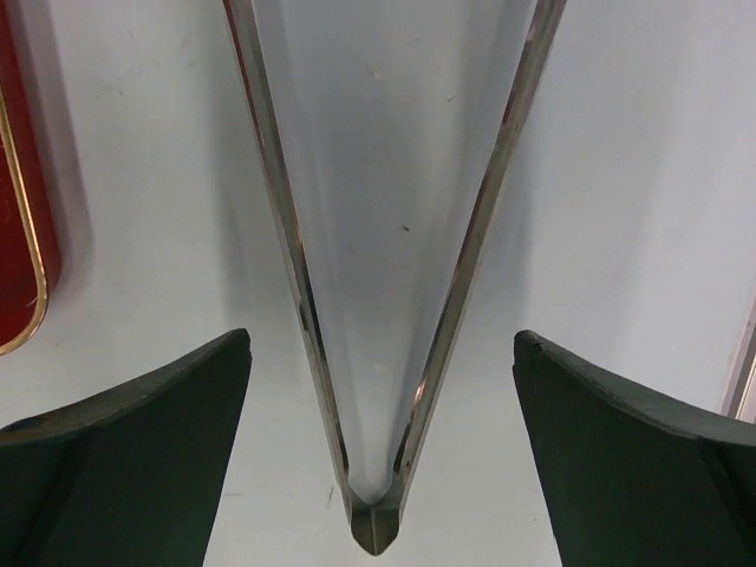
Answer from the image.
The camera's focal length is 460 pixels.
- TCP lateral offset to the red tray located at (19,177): 9.9 cm left.
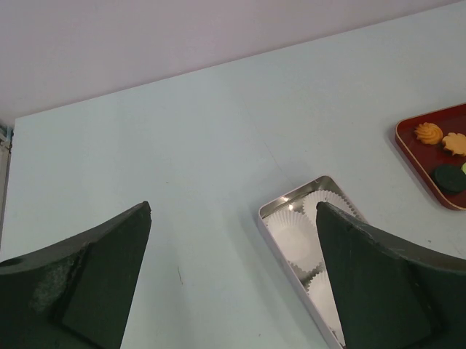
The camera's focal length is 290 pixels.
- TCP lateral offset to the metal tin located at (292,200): 8.0 cm right.
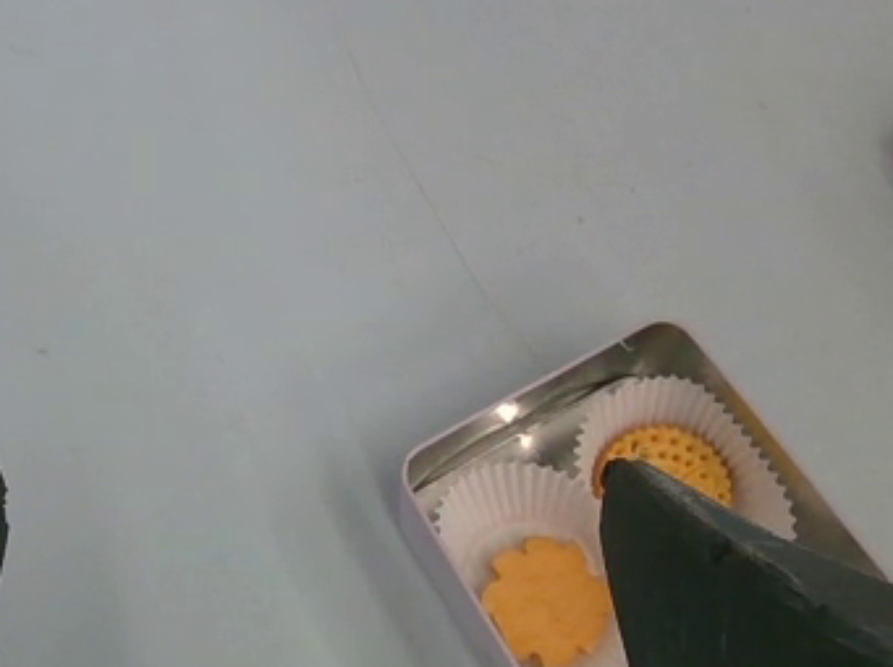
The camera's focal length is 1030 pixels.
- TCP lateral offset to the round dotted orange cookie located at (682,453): 13.4 cm right.
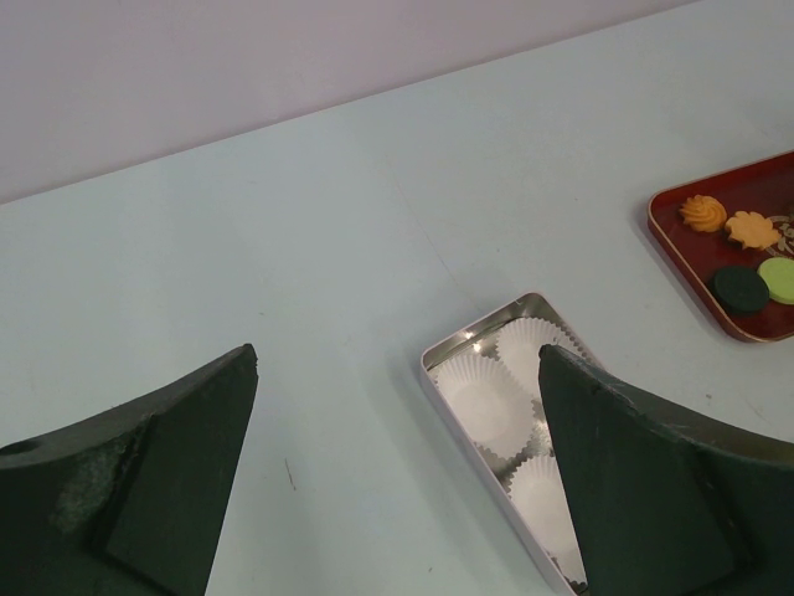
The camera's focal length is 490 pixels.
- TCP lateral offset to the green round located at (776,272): 33.1 cm right.
